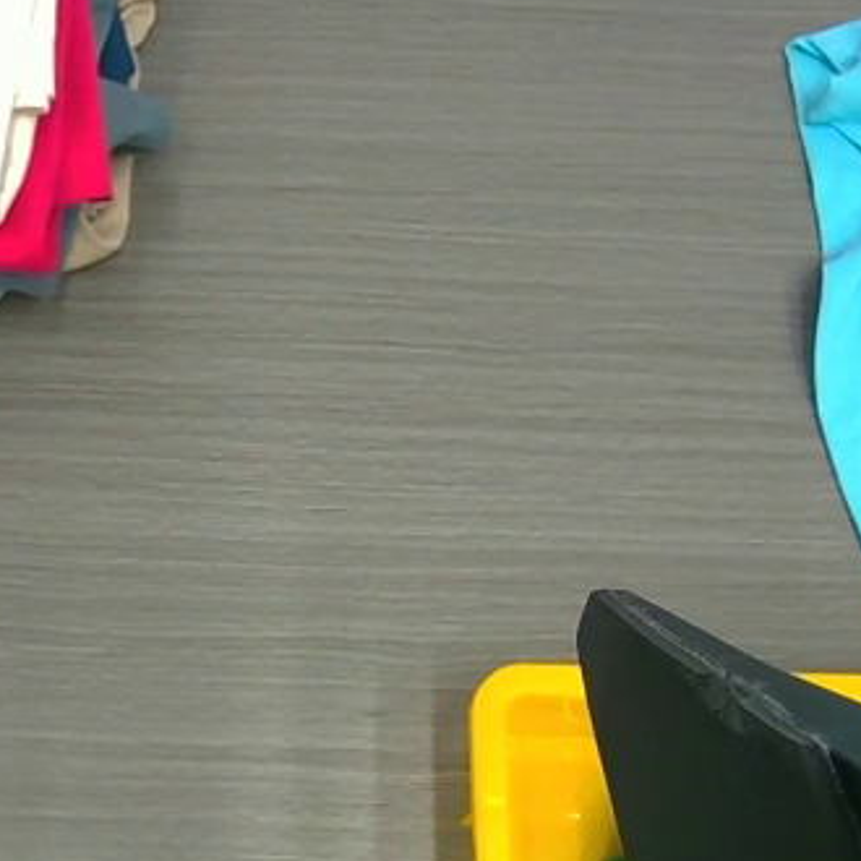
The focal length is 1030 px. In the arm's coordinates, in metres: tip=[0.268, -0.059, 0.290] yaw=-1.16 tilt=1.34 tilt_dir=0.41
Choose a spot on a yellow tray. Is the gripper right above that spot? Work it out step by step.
Yellow tray: at (546, 833)
Where the gripper would land: (277, 847)
Gap right in the image ≈ 0.105 m
Gap up in the image ≈ 0.005 m
Image right, in the arm's axes = (cos(yaw), sin(yaw)) = (cos(-1.16), sin(-1.16)) = (0.399, -0.917)
Image up, in the arm's axes = (-sin(yaw), cos(yaw)) = (0.917, 0.399)
Move = gap right * image right + gap up * image up = 0.105 * (0.399, -0.917) + 0.005 * (0.917, 0.399) = (0.046, -0.094) m
Goal = tip + move = (0.268, -0.059) + (0.046, -0.094) = (0.314, -0.153) m
Length of the move = sqrt(0.046^2 + (-0.094)^2) = 0.105 m
Lined up (within 0.02 m)? 0.105 >= 0.02, so no
